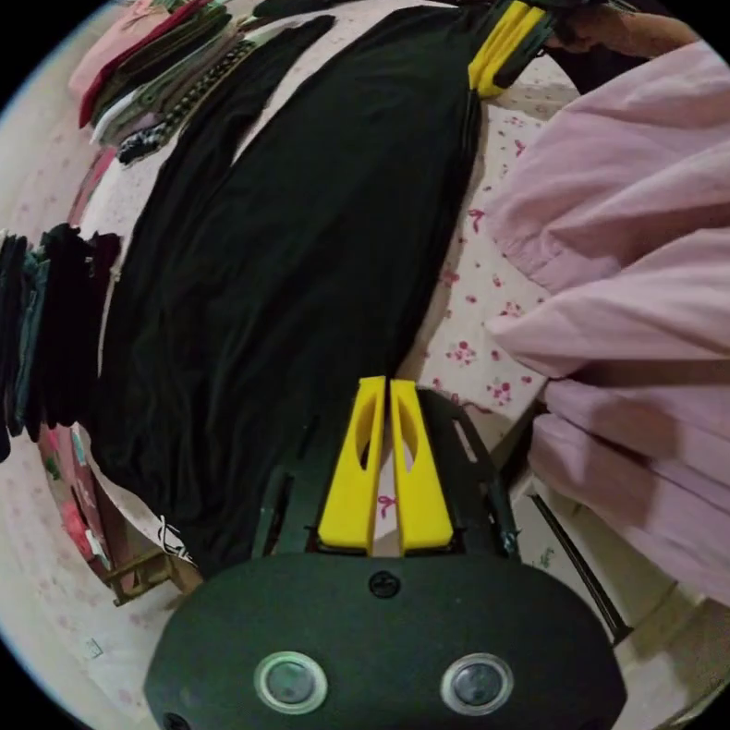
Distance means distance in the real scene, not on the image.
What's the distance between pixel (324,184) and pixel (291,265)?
approx 3.4 inches
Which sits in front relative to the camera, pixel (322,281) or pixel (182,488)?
Pixel (322,281) sits closer.
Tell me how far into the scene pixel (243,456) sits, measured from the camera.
I'd estimate 9.2 inches.
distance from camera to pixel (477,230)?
Looks like 7.3 inches.
